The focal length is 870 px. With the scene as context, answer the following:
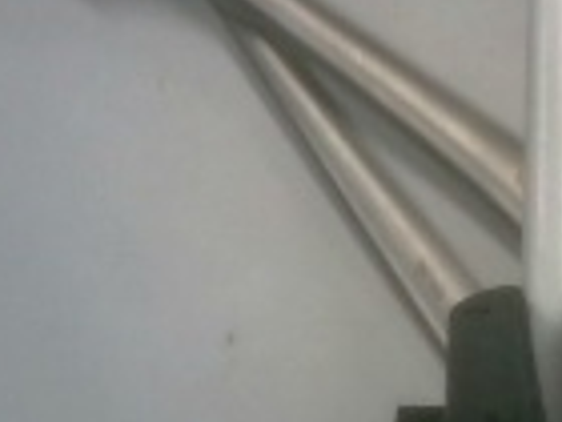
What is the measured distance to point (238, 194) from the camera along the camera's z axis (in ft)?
0.601

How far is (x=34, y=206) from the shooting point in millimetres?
192

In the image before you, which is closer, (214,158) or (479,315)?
(479,315)

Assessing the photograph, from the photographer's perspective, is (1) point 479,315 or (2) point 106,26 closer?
(1) point 479,315

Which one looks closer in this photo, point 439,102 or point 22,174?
point 439,102

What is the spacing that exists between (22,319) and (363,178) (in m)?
0.072

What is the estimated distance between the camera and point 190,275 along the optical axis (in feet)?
0.586

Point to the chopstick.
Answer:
(551, 118)

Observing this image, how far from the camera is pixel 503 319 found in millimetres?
96

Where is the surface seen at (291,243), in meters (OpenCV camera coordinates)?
(0.003, 0.007, 0.176)

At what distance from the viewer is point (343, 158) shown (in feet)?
0.586

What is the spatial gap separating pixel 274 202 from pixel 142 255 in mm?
28

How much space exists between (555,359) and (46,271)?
0.391ft

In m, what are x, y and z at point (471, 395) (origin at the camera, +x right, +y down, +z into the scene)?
(0.018, 0.018, 0.081)

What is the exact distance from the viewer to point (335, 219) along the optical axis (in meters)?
0.176

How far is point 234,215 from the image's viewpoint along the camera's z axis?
0.596 ft

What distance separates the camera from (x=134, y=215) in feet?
0.612

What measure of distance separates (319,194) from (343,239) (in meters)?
0.011
